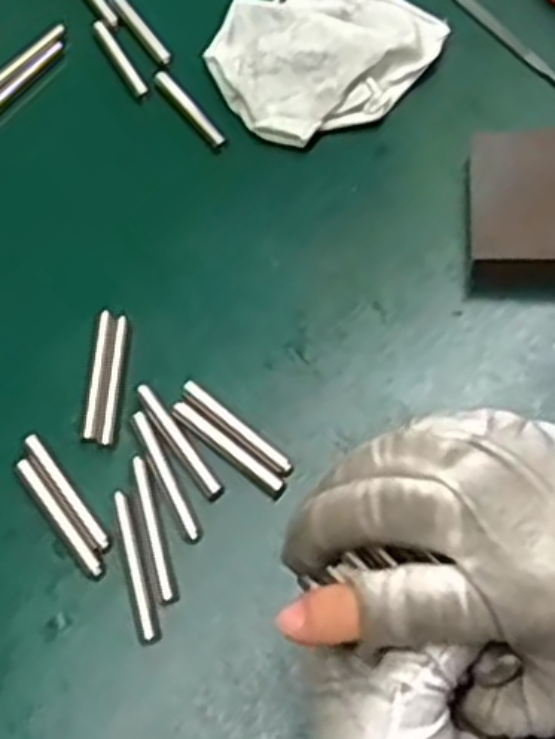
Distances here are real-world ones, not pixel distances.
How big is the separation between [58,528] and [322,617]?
0.483 ft

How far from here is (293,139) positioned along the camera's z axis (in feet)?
1.515

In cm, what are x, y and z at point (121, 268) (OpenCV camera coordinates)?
(-7.2, -4.8, 45.2)

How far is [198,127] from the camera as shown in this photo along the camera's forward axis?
477 mm

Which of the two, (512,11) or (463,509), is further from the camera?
(512,11)

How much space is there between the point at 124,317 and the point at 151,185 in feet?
0.238

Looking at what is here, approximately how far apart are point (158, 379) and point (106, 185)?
0.109 metres

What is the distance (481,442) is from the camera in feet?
1.036

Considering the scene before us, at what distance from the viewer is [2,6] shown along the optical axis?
521mm

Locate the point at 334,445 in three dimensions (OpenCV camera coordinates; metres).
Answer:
(0.024, 0.030, 0.413)

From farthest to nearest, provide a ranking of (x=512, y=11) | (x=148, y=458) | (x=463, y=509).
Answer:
(x=512, y=11), (x=148, y=458), (x=463, y=509)

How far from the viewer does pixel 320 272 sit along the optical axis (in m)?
0.440

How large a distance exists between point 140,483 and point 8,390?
0.255 ft

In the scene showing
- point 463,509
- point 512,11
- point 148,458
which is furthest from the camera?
point 512,11

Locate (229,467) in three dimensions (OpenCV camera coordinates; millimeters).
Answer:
(-19, 39, 412)

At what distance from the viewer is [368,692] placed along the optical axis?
0.999ft

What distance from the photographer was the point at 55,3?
0.516m

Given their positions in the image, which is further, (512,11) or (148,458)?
(512,11)

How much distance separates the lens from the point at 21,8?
1.698 feet

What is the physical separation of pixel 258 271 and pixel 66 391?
9.9cm

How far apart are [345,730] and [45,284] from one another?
246mm

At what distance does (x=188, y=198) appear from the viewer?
0.461 meters
